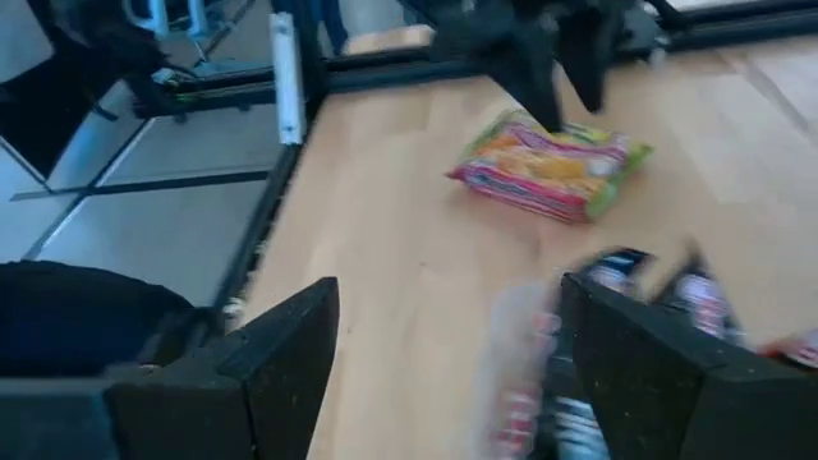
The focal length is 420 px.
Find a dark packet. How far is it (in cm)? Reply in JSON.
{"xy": [569, 440], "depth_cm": 11.8}
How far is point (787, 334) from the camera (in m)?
0.245
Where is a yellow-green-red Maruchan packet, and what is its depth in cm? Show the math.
Pixel: (557, 173)
Edge pixels: (472, 142), (619, 185)
Size in pixels = sqrt((619 - 472)^2 + (185 - 142)^2) = 153 px
Physical size ≈ 12.9 cm
Distance from the camera = focal length * physical size / size in pixels = 420 * 12.9 / 153 = 35.4 cm
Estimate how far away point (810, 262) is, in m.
0.271
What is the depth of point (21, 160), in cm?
186.2
